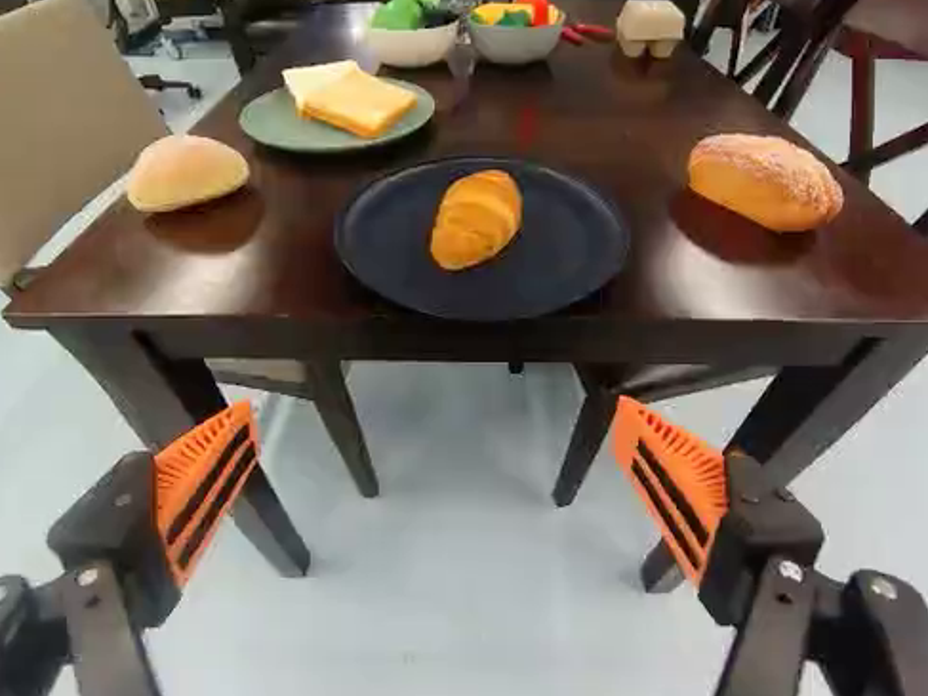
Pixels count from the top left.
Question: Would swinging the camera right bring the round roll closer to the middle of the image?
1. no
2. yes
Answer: 2

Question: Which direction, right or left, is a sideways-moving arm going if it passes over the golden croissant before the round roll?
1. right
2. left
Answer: 1

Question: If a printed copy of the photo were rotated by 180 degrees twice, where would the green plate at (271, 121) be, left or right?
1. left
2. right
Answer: 1

